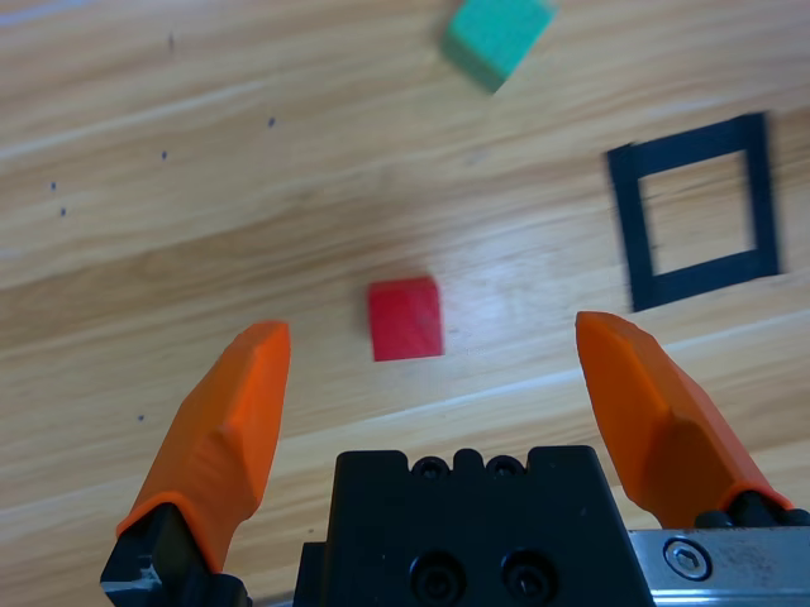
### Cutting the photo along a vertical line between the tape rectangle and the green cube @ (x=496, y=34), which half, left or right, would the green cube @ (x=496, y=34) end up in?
left

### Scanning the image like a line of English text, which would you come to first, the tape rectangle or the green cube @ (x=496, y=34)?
the green cube

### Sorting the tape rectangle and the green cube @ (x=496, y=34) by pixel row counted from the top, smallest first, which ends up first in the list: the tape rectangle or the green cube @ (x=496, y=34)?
the green cube

